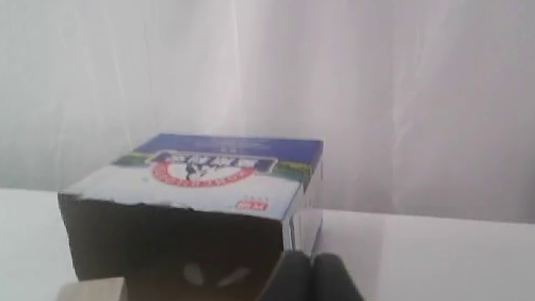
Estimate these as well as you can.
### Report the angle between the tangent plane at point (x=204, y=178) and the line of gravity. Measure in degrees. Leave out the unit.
89

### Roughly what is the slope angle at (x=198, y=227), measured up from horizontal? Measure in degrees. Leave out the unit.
66

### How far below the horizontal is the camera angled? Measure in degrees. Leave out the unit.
20

